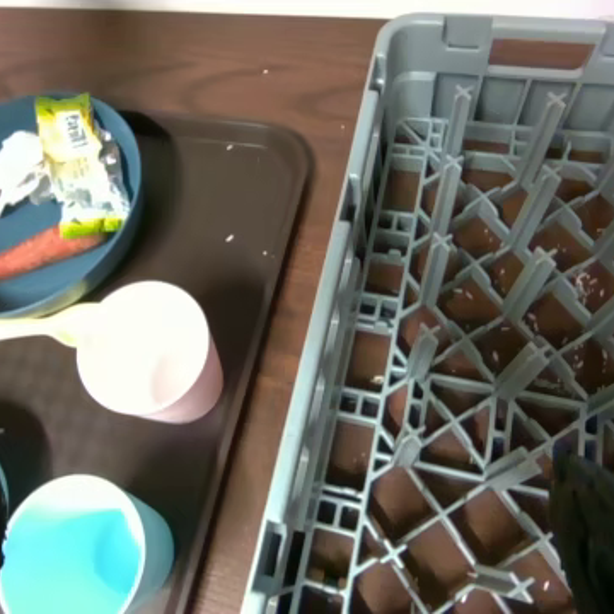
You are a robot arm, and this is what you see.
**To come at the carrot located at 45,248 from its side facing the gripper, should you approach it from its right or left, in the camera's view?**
right

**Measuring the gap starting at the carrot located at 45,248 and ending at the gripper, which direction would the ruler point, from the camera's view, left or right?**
right

